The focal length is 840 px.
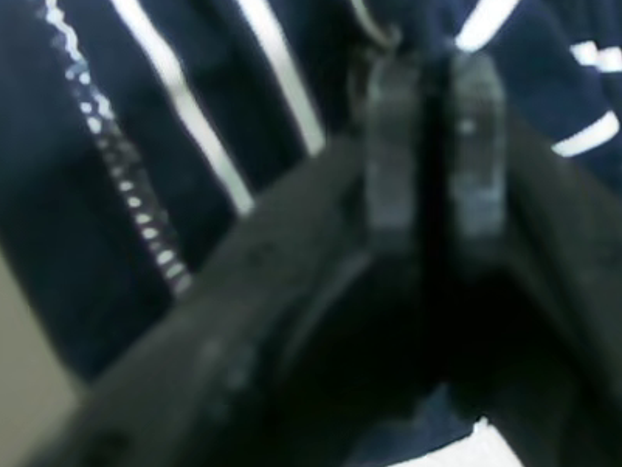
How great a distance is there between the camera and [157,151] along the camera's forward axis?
139mm

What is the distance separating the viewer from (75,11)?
0.448 ft

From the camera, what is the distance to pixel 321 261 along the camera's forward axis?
84 millimetres

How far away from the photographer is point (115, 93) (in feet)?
0.451

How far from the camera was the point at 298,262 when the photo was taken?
0.084 meters

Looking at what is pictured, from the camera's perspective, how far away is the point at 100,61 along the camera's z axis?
0.449 feet

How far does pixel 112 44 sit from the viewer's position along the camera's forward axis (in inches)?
5.39

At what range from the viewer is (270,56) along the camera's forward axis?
0.447 feet
